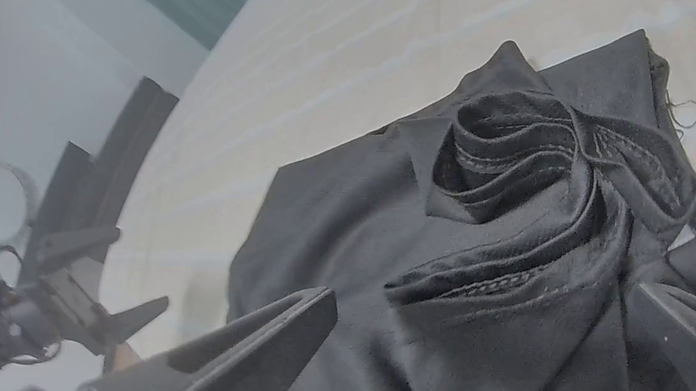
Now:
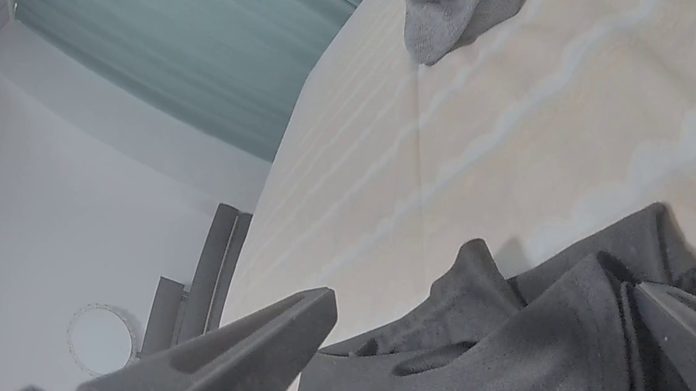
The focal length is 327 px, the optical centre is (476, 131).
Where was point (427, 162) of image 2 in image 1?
[450, 15]
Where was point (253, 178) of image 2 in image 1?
[185, 56]
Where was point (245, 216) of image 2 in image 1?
[167, 95]
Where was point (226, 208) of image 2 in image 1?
[149, 83]
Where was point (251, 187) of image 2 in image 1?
[180, 66]
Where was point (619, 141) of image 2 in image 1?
[620, 10]
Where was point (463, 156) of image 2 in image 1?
[489, 11]
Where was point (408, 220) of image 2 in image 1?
[425, 53]
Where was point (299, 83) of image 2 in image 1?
out of view
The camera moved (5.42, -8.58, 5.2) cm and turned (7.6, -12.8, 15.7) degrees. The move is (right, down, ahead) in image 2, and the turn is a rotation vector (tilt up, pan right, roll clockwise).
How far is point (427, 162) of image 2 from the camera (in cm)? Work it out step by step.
Match in image 1: (450, 15)
Lens distortion: small
With the camera's turn undone = (450, 15) rotated by (-7.6, 12.8, -15.7) degrees = (499, 63)
Parallax in y = 63 - 162 = -99 px
Pixels from centre = 63 - 131 = -68 px
Depth = (focal length × move down - pixels from centre × move ahead) / parallax = (327 × (-8.58) - (-68) × 5.2) / (-99) = (-2805.66 - (-353.6)) / (-99) = -2452.06 / (-99) = 24.8 cm
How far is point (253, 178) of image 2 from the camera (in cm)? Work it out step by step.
Match in image 1: (185, 56)
Lens distortion: too large to triangulate
Depth ≈ 218.7 cm
